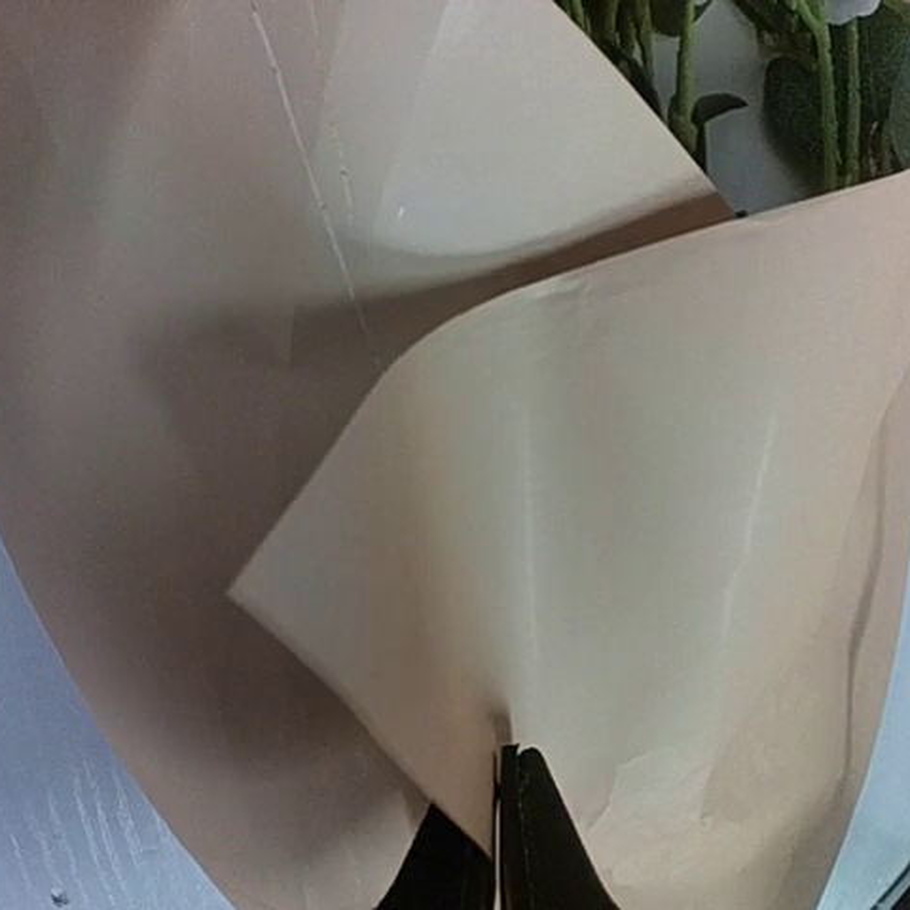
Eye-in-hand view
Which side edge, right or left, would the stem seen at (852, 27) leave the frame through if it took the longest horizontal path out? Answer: left
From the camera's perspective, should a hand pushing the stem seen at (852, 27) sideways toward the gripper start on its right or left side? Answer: right
